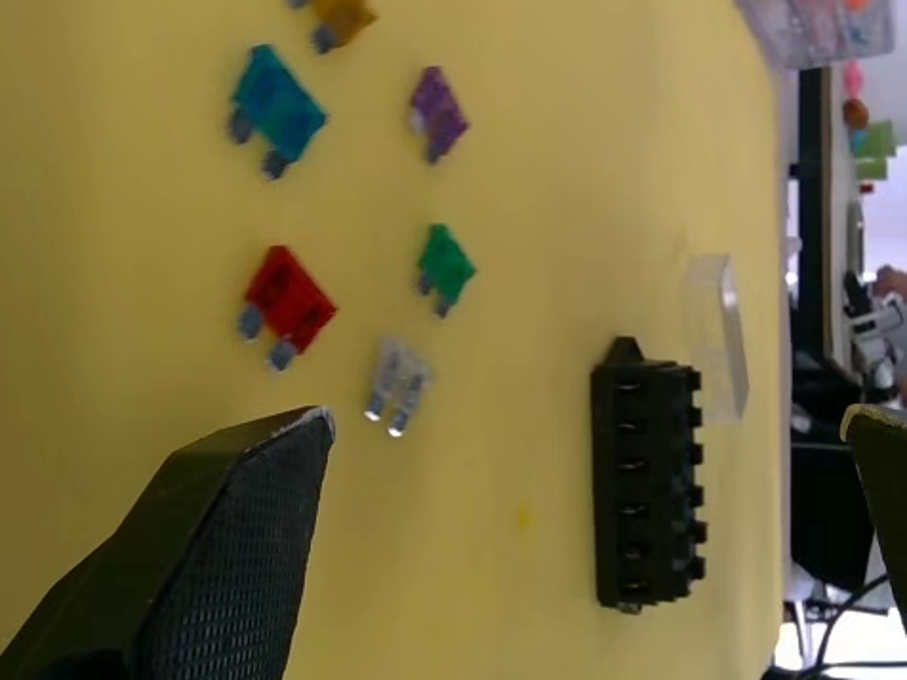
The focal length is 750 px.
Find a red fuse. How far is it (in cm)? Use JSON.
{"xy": [286, 301], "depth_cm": 14.2}
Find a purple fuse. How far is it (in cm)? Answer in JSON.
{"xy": [435, 117], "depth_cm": 18.6}
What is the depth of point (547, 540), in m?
0.25
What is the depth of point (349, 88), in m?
0.16
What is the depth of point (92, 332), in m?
0.11
